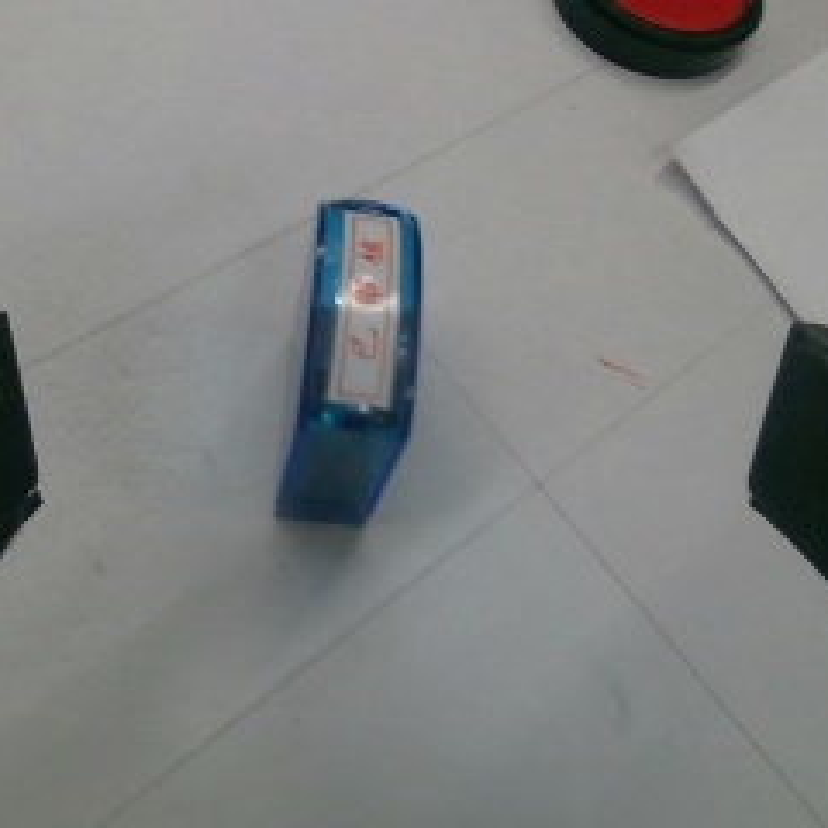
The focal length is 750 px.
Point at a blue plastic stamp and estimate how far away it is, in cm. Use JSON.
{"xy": [363, 312], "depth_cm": 12.6}
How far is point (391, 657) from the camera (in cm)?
15.8
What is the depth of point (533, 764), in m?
0.15
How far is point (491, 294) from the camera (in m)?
0.20
